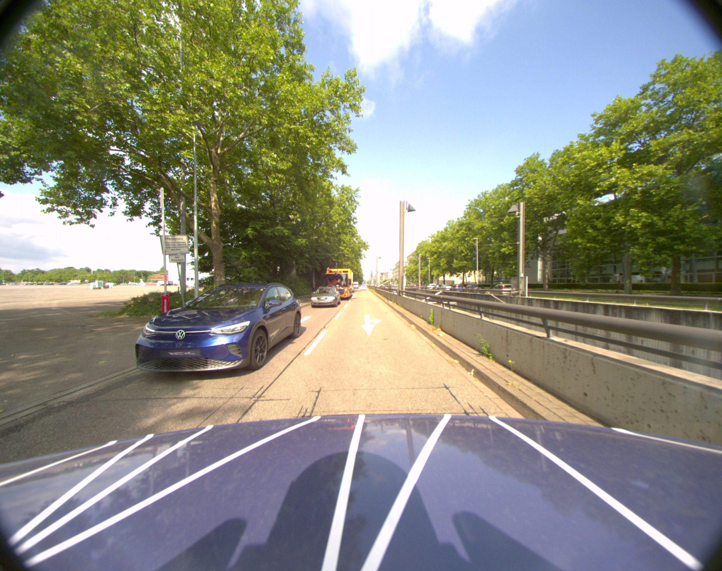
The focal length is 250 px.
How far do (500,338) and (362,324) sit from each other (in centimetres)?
660

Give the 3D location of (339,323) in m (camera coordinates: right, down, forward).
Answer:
(-0.99, 1.50, 10.94)

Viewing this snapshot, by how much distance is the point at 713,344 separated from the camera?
7.27 meters

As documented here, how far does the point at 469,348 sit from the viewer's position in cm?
538

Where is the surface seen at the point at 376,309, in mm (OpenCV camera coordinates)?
(934, 1386, 16443)

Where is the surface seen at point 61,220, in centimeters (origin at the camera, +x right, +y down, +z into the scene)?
(-1697, -383, 1428)

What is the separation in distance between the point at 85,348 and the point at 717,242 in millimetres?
28713

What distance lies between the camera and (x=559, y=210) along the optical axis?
29.3m

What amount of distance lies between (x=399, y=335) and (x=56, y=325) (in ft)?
38.8

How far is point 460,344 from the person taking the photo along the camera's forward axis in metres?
5.85

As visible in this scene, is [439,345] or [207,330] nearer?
[207,330]

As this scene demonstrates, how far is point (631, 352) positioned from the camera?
2095 mm

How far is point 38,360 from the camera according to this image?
17.5ft

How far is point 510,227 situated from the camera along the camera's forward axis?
35293 millimetres

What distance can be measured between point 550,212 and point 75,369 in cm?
4269

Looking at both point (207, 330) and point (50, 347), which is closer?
point (207, 330)

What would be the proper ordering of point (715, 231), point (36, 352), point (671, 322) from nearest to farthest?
point (36, 352) < point (671, 322) < point (715, 231)

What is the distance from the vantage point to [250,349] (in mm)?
4317

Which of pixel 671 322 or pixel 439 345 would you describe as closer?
pixel 439 345

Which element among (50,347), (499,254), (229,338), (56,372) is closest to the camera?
(229,338)

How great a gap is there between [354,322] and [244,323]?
22.1 ft

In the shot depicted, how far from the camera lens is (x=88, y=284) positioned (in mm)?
49606

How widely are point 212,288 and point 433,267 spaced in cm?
6658
